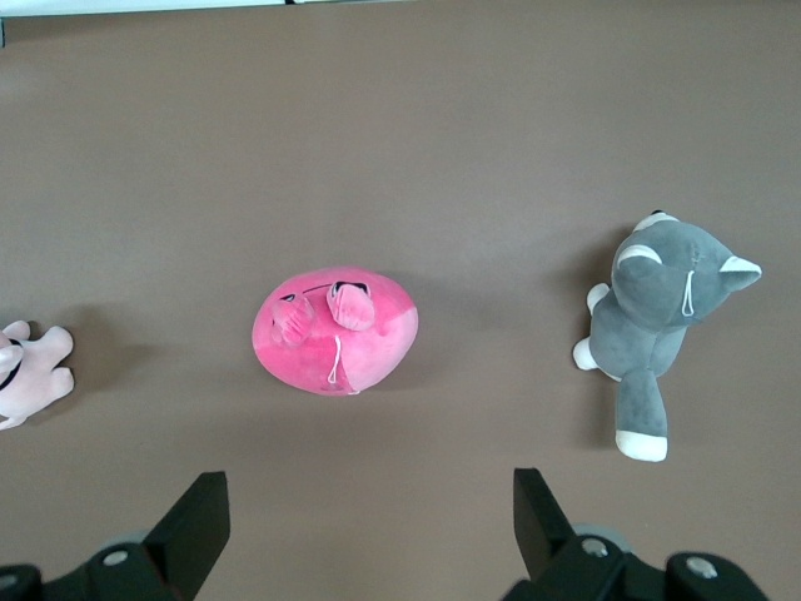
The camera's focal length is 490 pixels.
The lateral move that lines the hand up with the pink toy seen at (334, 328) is 5.4 cm left.
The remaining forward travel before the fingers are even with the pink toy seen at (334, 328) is 32.0 cm.
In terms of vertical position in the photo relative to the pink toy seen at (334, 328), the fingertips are further down.
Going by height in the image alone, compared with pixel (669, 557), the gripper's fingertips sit higher.
